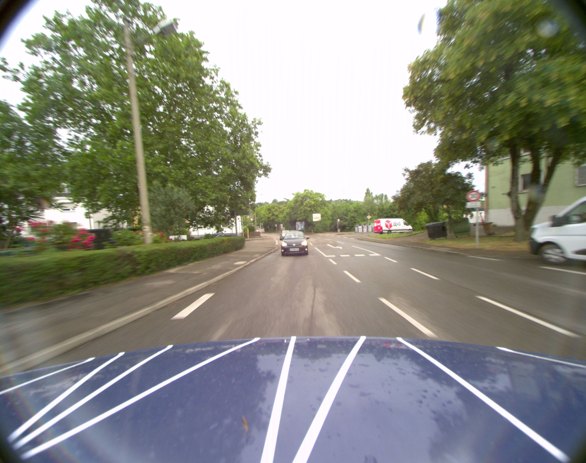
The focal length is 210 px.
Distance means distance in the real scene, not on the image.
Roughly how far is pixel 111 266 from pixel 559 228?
1405 centimetres

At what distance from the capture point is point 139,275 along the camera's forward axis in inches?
281

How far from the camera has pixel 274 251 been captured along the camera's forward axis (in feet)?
52.7

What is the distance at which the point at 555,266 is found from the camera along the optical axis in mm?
6792

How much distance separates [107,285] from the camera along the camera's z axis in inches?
240

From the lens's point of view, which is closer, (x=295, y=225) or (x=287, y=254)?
(x=287, y=254)

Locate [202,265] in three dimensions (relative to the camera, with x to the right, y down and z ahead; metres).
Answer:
(-4.45, 1.53, 10.03)

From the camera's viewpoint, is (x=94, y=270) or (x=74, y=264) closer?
(x=74, y=264)

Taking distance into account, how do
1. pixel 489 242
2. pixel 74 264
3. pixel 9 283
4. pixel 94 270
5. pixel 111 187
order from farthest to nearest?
pixel 489 242 → pixel 111 187 → pixel 94 270 → pixel 74 264 → pixel 9 283

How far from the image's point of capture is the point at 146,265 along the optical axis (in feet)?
23.7

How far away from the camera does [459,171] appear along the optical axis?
1549 centimetres

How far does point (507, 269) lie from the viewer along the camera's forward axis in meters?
6.95

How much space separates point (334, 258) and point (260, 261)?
13.6 ft

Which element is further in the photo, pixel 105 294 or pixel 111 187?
pixel 111 187

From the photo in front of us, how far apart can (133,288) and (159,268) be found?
184cm

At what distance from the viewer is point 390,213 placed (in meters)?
47.1

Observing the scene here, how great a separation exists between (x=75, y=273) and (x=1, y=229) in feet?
70.4

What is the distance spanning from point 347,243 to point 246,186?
1208cm

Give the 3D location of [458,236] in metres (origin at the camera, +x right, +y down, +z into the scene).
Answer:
(12.34, 0.17, 15.42)

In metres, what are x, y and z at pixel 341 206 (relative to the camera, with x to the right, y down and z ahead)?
(14.38, -8.35, 62.99)

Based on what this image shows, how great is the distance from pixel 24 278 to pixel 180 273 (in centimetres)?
412

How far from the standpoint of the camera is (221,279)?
7.21m

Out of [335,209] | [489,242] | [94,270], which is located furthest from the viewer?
[335,209]
